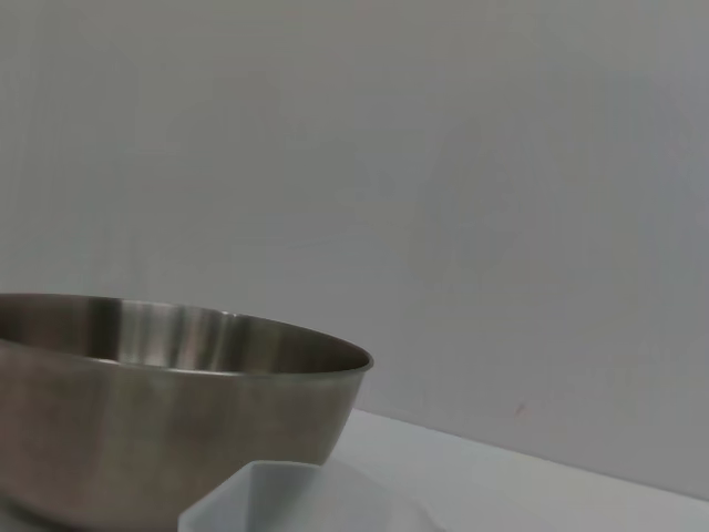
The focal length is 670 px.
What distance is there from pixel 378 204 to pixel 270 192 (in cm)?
11.2

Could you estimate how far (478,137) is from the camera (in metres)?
0.575

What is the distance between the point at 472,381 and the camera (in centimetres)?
58.2

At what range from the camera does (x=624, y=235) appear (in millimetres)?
535

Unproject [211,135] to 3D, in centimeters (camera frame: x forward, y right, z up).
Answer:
(67.3, -15.1, 13.2)

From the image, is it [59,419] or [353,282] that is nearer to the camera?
[59,419]

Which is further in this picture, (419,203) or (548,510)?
(419,203)

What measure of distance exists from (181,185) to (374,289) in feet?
0.771

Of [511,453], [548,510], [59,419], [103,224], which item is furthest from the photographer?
[103,224]

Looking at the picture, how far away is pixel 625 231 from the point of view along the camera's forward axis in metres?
0.534

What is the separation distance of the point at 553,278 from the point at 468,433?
153 millimetres

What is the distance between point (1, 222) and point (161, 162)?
22.9cm

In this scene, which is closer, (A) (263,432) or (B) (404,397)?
(A) (263,432)

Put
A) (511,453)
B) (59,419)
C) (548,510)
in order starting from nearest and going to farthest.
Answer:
1. (59,419)
2. (548,510)
3. (511,453)

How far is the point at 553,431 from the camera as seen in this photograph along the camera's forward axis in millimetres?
558

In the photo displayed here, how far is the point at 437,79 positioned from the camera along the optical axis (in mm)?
587

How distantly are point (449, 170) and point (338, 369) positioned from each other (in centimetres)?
24.6

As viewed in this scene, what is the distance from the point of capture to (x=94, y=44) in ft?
2.369

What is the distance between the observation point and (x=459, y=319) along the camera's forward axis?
1.919 ft

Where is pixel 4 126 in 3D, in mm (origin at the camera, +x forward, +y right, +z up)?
(770, -406, 160)

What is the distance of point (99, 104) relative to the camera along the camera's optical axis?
722 mm

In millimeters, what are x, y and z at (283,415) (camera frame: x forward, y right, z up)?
(305, -36, -67)

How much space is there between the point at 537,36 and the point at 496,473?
350 millimetres
